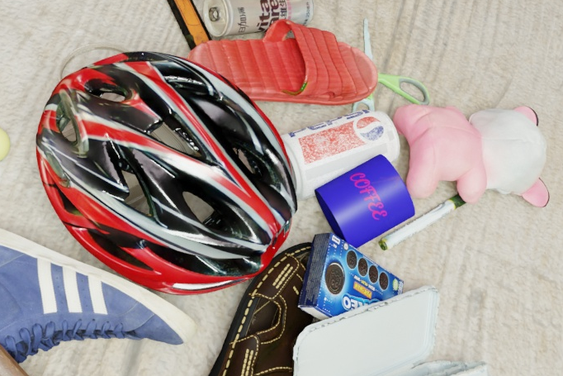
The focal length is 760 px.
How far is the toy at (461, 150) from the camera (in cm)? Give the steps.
Opposite edges: (409, 155), (545, 157)
Actual span across the line of sight ≈ 16.8 cm
Span in pixels = √((545 - 409)² + (157 - 155)²) = 136 px
Depth = focal length · actual span / span in pixels = 760 · 16.8 / 136 = 93.9 cm
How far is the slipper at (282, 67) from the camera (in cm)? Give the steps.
Opposite edges: (187, 58), (377, 71)
Actual span across the line of sight ≈ 22.7 cm
Span in pixels = √((377 - 187)² + (71 - 58)²) = 190 px
Depth = focal length · actual span / span in pixels = 760 · 22.7 / 190 = 90.8 cm
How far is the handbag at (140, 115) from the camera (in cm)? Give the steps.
Opposite edges: (36, 135), (249, 135)
Actual span across the line of sight ≈ 24.1 cm
Span in pixels = 249 - 36 = 213 px
Depth = focal length · actual span / span in pixels = 760 · 24.1 / 213 = 86.0 cm
